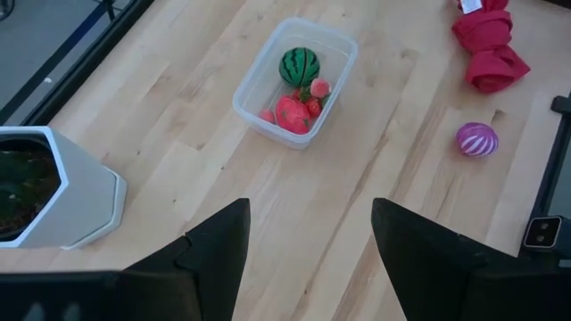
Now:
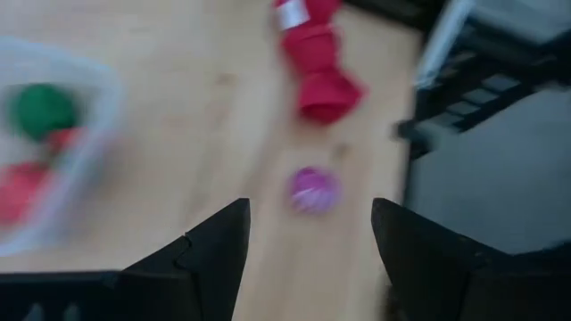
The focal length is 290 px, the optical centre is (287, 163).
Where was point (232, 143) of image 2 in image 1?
[410, 100]
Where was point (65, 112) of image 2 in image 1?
[317, 66]
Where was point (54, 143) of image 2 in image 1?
[307, 85]
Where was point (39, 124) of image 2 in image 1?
[303, 72]
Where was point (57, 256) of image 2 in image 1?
[298, 157]
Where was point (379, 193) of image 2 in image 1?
[531, 154]
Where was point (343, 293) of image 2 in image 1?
[491, 220]
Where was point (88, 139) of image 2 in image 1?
[344, 82]
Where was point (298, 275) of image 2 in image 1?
[456, 200]
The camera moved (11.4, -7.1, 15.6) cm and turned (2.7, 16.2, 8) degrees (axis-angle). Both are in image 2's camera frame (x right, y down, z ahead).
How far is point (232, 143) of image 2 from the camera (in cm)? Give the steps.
Match in image 1: (410, 100)
Lens distortion: small
Without the rotation = (410, 100) rotated by (-2.7, -16.2, -8) degrees = (313, 108)
Shift in x = 313 − 232 = 81 px
Pixels from centre = 313 − 287 = 26 px
Depth = (focal length × move right − pixels from centre × move ahead) / shift = (290 × 11.4 − 26 × 15.6) / 81 = (3306 − 405.6) / 81 = 2900.4 / 81 = 35.8 cm
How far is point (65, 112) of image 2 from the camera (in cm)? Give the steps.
Match in image 1: (317, 66)
Lens distortion: small
Without the rotation = (317, 66) rotated by (-2.7, -16.2, -8) degrees = (222, 82)
Shift in x = 222 − 65 = 157 px
Pixels from centre = 222 − 287 = -65 px
Depth = (focal length × move right − pixels from centre × move ahead) / shift = (290 × 11.4 − (-65) × 15.6) / 157 = (3306 − (-1014)) / 157 = 4320 / 157 = 27.5 cm
